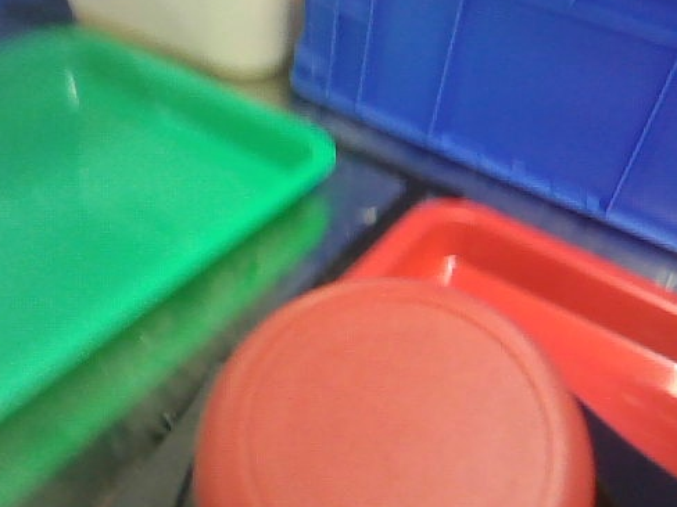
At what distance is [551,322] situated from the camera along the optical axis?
14.92 inches

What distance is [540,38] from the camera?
417 mm

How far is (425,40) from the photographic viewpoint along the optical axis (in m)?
0.462

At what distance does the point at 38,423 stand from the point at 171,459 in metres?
0.241

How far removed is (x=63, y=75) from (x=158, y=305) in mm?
255

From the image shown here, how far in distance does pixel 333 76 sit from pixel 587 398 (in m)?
0.302

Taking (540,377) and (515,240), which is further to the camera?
(515,240)

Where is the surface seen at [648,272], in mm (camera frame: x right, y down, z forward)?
(194, 12, 423)

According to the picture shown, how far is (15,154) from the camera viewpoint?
0.450 m

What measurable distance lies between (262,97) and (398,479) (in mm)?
498

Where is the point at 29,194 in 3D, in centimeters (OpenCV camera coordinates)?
(-18.3, -3.5, 42.2)

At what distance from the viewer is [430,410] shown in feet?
0.238

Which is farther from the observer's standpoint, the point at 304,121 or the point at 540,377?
the point at 304,121

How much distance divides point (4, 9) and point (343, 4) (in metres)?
0.318

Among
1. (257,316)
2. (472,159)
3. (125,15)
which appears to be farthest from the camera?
(125,15)

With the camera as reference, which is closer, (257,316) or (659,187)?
(257,316)

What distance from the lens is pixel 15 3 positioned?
61.8cm

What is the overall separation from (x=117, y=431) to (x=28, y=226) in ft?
0.513

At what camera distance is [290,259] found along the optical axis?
0.399m

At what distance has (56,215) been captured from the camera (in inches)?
16.12

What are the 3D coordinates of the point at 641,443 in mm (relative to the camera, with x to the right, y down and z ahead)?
(148, 93, 333)

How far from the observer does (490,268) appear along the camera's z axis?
399mm

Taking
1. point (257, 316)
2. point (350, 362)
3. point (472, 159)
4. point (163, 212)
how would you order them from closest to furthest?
1. point (350, 362)
2. point (257, 316)
3. point (163, 212)
4. point (472, 159)
